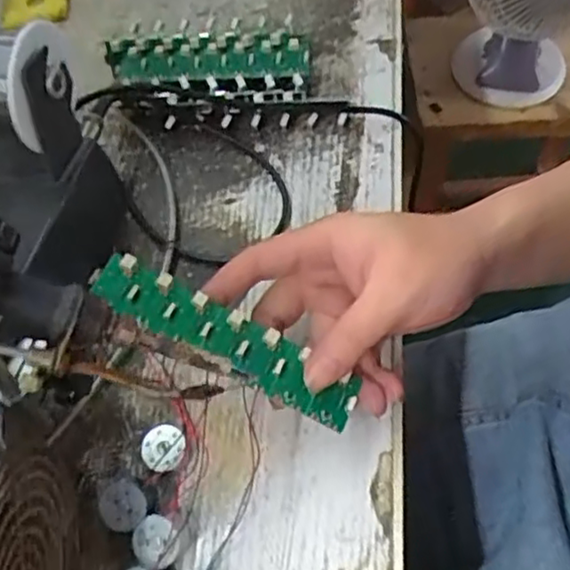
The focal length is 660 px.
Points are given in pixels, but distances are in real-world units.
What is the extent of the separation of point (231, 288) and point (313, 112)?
170 mm

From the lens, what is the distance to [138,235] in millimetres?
426

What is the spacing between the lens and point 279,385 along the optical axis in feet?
1.047

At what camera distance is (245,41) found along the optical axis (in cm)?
47.5

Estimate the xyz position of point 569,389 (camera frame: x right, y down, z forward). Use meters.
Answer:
(0.194, 0.071, 0.453)

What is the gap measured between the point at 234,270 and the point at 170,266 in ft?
0.305

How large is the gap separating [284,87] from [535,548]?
32.9cm

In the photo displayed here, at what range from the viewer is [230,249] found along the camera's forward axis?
0.416 metres

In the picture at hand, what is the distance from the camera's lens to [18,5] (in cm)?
54.5

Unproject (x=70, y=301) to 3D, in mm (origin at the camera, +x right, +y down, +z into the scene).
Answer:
(-82, 6, 254)

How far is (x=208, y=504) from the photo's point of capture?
0.337 metres

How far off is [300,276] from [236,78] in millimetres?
172

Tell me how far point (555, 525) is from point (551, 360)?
4.68 inches

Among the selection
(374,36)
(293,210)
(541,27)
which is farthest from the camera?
(541,27)

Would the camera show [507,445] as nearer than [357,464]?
No

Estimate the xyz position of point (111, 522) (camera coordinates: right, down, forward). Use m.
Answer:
(-0.084, 0.115, 0.322)

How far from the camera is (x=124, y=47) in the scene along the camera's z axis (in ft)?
1.571

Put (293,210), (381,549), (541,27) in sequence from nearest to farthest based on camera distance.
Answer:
1. (381,549)
2. (293,210)
3. (541,27)

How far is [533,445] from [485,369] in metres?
0.068

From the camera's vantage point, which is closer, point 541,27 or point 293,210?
point 293,210

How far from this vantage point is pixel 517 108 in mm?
855

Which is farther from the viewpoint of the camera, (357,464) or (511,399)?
(511,399)

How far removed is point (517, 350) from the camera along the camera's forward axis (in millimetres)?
474
